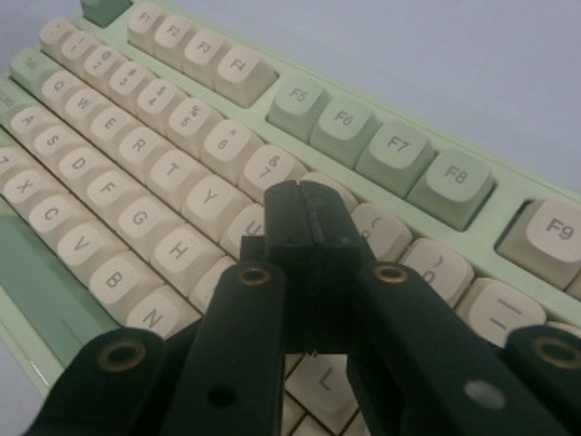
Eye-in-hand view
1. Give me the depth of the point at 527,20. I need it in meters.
0.195 m.
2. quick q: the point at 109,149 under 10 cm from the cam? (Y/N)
N.
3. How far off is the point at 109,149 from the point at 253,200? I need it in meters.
0.061 m.
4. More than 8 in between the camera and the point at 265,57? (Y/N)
N.
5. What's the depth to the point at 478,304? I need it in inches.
3.9 in.
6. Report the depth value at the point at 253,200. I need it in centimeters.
12.7 cm.
